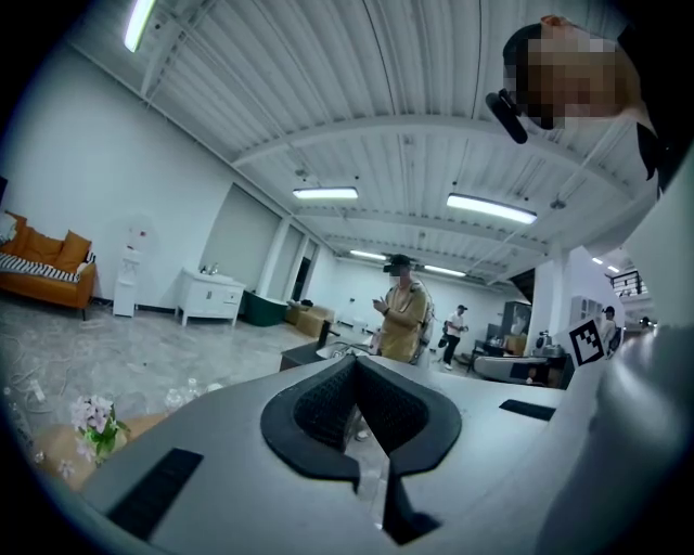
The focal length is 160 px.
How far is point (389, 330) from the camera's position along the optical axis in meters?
1.28

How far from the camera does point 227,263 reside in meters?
2.78

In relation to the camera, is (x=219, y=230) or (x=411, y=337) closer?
(x=411, y=337)

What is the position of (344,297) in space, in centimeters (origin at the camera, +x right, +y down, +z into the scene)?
(-25.8, 70.6, 534.6)

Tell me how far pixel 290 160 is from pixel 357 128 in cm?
142.5

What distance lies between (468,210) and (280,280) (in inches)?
179.00

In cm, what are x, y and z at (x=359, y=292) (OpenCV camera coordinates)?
(23.5, 51.4, 522.3)

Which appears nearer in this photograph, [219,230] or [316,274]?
[219,230]

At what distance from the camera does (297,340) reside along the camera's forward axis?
3033 millimetres

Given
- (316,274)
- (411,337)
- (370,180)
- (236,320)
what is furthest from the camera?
(316,274)

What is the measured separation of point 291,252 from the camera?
4.47 metres

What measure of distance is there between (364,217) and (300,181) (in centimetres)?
141.7

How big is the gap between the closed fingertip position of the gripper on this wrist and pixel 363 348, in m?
1.34

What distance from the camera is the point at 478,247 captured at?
10.391 ft

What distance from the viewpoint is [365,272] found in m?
5.25

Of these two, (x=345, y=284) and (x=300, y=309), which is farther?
(x=345, y=284)

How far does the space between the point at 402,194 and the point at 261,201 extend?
2.85 m

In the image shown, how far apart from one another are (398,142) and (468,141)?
2.511 feet

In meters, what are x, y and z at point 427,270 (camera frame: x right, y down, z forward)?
(2.428, -0.184, 4.997)

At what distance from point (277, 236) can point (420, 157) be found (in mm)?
3460

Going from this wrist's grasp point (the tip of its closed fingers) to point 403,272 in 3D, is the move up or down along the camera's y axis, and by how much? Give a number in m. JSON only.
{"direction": "up", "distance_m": 0.081}

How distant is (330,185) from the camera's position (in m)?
2.67

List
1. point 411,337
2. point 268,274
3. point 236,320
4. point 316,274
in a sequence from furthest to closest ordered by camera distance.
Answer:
point 316,274 > point 268,274 > point 236,320 > point 411,337

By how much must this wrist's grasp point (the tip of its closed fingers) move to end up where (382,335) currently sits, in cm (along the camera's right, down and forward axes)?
(24.3, 44.2, 120.0)

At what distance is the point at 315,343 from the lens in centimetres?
114.4

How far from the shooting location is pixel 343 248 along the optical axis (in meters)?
5.31

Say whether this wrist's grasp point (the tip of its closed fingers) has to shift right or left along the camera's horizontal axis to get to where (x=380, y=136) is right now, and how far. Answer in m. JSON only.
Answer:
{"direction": "right", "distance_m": 0.304}
